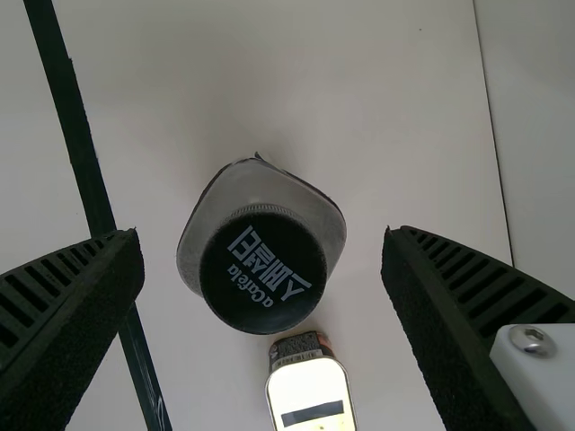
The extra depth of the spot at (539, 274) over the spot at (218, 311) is 0.16 metres.
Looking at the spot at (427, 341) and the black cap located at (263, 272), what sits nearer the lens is the spot at (427, 341).
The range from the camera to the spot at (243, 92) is 0.26 metres.
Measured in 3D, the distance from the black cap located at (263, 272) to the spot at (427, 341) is 0.05 metres.
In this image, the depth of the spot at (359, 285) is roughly 0.28 metres.
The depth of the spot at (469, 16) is 0.27 metres.
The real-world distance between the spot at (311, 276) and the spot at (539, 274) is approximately 0.25 metres.
